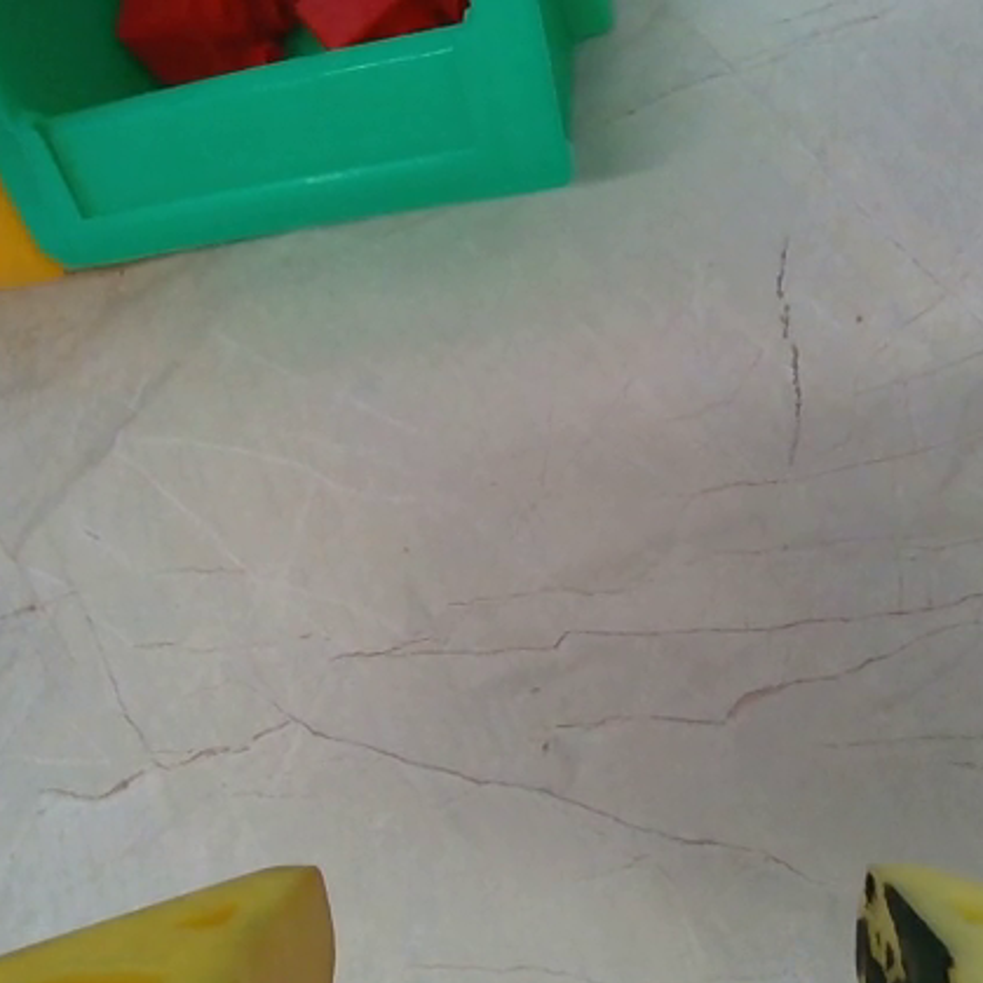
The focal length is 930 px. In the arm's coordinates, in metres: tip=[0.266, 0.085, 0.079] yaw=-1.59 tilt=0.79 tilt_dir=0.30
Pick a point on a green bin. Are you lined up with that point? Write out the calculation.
Green bin: pixel (308, 130)
Spot straight below the gripper: (718, 880)
Error right in the image: about -0.063 m
Error up in the image: about 0.137 m
Image right, in the arm's axes = (cos(yaw), sin(yaw)) = (cos(-1.59), sin(-1.59)) = (-0.019, -1.000)
Image up, in the arm's axes = (-sin(yaw), cos(yaw)) = (1.000, -0.019)
Move = error right * image right + error up * image up = -0.063 * (-0.019, -1.000) + 0.137 * (1.000, -0.019) = (0.138, 0.060) m
Goal = tip + move = (0.266, 0.085) + (0.138, 0.060) = (0.404, 0.145) m
Distance to move = sqrt(0.138^2 + 0.060^2) = 0.150 m
Lined up (within 0.02 m)? 0.150 >= 0.02, so no
